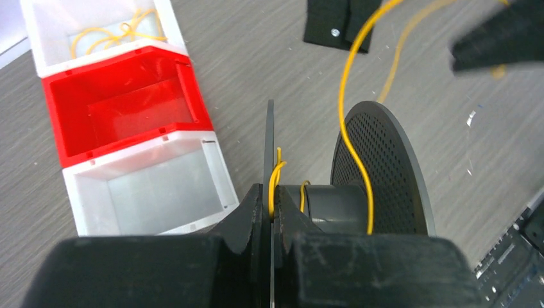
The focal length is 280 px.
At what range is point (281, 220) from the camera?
0.091 metres

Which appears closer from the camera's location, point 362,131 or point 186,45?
point 362,131

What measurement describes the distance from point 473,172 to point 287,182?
29.4 centimetres

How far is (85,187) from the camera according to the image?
33.7 centimetres

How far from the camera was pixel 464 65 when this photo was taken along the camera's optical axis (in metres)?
0.113

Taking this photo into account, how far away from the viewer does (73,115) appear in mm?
368

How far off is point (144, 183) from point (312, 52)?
0.331 metres

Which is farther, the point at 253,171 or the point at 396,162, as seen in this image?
the point at 253,171

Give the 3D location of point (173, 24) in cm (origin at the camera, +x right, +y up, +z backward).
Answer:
(-14.7, 19.5, -41.1)

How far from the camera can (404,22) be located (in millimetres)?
475

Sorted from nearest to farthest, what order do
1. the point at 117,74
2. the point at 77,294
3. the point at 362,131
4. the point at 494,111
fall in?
the point at 77,294
the point at 362,131
the point at 117,74
the point at 494,111

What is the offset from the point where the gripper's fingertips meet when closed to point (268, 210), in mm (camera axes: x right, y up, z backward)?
(1, -2, 46)

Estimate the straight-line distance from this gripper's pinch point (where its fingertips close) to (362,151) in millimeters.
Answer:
67

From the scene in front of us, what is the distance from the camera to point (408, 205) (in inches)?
4.70

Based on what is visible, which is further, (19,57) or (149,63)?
(19,57)

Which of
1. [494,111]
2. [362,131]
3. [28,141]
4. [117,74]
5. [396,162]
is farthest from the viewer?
[494,111]

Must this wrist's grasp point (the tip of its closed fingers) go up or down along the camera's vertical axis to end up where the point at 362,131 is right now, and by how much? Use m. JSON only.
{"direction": "up", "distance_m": 0.033}

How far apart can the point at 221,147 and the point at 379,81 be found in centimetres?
27.6

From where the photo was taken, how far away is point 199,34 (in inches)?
17.68

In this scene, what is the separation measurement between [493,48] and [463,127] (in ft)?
1.351

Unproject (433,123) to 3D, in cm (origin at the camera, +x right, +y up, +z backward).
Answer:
(26.2, 5.2, -44.4)

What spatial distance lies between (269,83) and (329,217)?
0.315 m

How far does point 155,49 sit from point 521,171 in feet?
1.900

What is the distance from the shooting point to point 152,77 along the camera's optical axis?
40.9 centimetres

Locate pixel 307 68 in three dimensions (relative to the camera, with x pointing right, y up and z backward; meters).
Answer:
(0.058, 0.142, -0.449)

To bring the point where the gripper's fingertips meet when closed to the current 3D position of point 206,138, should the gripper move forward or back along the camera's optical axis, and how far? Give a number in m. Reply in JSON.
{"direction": "forward", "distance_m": 0.224}

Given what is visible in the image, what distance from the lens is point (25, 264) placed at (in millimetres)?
372
